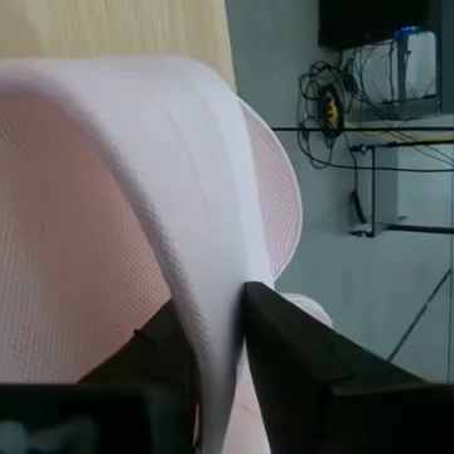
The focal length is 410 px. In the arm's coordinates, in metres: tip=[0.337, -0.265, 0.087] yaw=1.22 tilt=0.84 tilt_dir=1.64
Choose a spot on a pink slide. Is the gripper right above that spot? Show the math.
Pink slide: pixel (22, 199)
Going straight down, the gripper lands at: (140, 282)
Gap right in the image: about -0.032 m
Gap up in the image: about 0.027 m
Image right, in the arm's axes = (cos(yaw), sin(yaw)) = (cos(1.22), sin(1.22)) = (0.344, 0.939)
Image up, in the arm's axes = (-sin(yaw), cos(yaw)) = (-0.939, 0.344)
Move = gap right * image right + gap up * image up = -0.032 * (0.344, 0.939) + 0.027 * (-0.939, 0.344) = (-0.036, -0.021) m
New position = tip + move = (0.337, -0.265) + (-0.036, -0.021) = (0.301, -0.286) m
Length of the move = sqrt((-0.036)^2 + (-0.021)^2) = 0.042 m
Lined up (within 0.02 m)? 0.042 >= 0.02, so no
